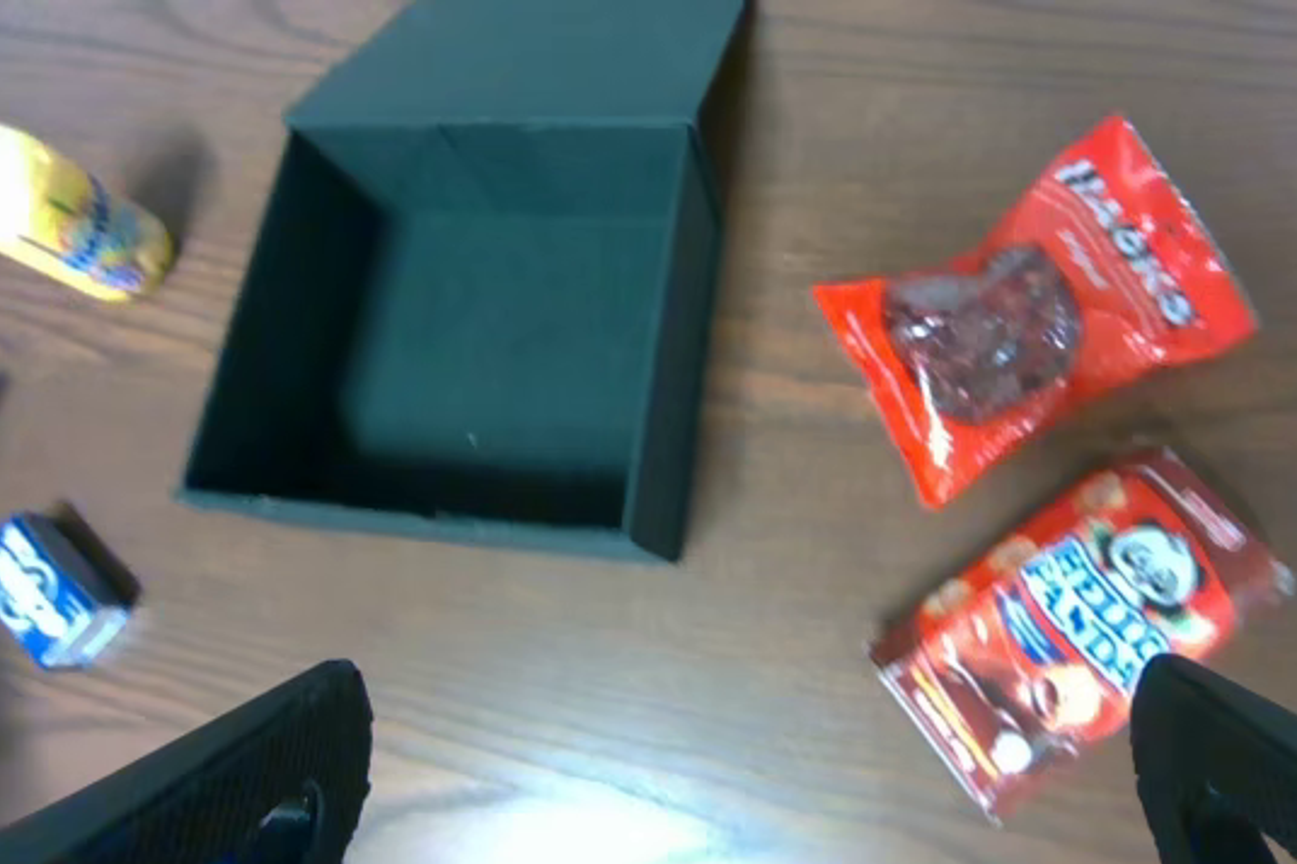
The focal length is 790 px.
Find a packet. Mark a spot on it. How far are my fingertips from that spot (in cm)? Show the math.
Where the fingertips would meet: at (736, 720), depth ≈ 9.5 cm
Packet: at (1092, 298), depth ≈ 33.6 cm
Forward = object depth − fingertip depth = 33.6 − 9.5 = 24.1 cm
Right of the fingertips ≈ 15.2 cm
Down from the fingertips ≈ -9.2 cm
Distance = √(forward² + right² + down²) = √(24.1² + 15.2² + (-9.2)²) = 29.9 cm
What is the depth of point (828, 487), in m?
0.361
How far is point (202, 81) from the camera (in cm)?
48.9
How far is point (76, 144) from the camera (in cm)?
48.9
